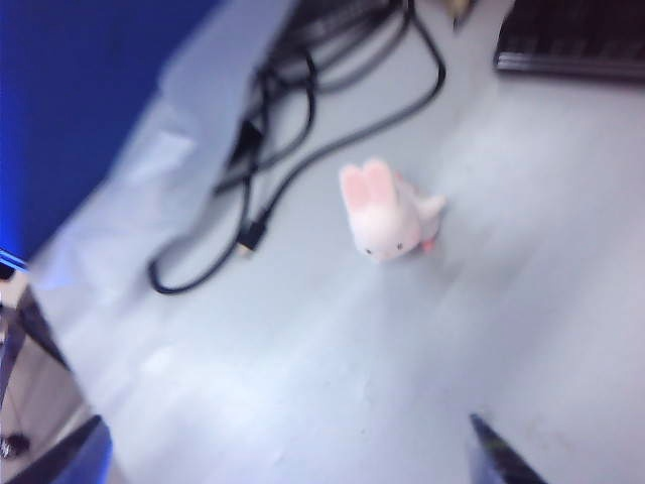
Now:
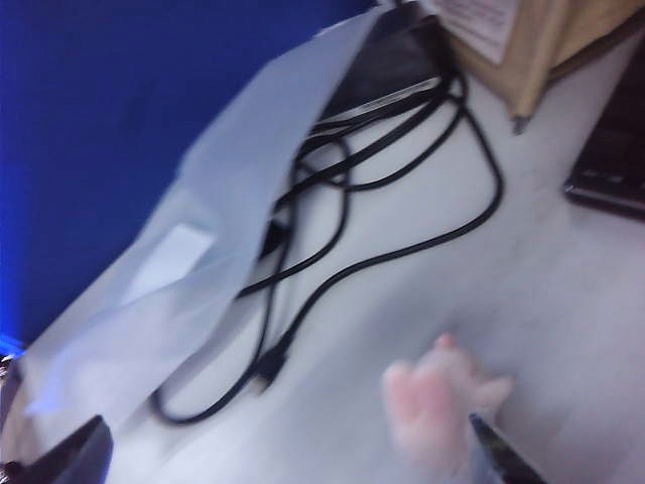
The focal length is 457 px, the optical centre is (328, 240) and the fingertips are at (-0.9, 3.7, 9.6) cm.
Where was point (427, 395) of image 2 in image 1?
[375, 182]
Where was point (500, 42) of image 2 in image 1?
out of view
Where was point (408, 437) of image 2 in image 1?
[362, 220]
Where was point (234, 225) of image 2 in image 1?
[211, 122]
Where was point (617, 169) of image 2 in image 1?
[532, 35]
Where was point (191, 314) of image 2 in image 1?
[178, 192]
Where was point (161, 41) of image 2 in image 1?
out of view
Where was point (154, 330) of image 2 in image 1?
[146, 210]
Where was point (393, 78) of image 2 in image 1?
out of view
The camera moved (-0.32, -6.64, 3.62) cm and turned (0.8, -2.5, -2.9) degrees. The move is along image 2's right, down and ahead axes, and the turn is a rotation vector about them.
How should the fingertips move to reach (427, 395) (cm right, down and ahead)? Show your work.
Same point in image 1: (375, 182)
Lens distortion: small
Corrected for the turn = (375, 182) rotated by (-0.8, 2.5, 2.9) degrees = (398, 191)
Disparity in y = 191 - 395 = -204 px
Pixels from centre = 191 - 240 = -49 px
Depth = (focal length * move down - pixels from centre * move ahead) / disparity = (457 * (-6.64) - (-49) * 3.62) / (-204) = (-3034.48 - (-177.38)) / (-204) = -2857.1 / (-204) = 14.0 cm
Right of the camera = (x - centre x) * depth / focal length = (427 - 328) * 14.0 / 457 = 3.0 cm
Down from the camera = (y - centre y) * depth / focal length = (395 - 240) * 14.0 / 457 = 4.7 cm
From the fingertips = (right, down, depth) - fingertips = (3.0, 4.7, 14.0) - (-0.9, 3.7, 9.6) = (3.9, 1.0, 4.4) cm
Would closing now pinch that exact spot? no
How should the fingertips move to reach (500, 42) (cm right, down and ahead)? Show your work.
Same point in image 1: out of view, so can't triangulate
Depth by eye ≈ 24.3 cm
Right of the camera = (x - centre x) * depth / focal length = (500 - 328) * 24.3 / 457 = 9.1 cm
Down from the camera = (y - centre y) * depth / focal length = (42 - 240) * 24.3 / 457 = -10.5 cm
From the fingertips = (right, down, depth) - fingertips = (9.1, -10.5, 24.3) - (-0.9, 3.7, 9.6) = (10.0, -14.2, 14.7) cm
Would closing now pinch that exact spot? no
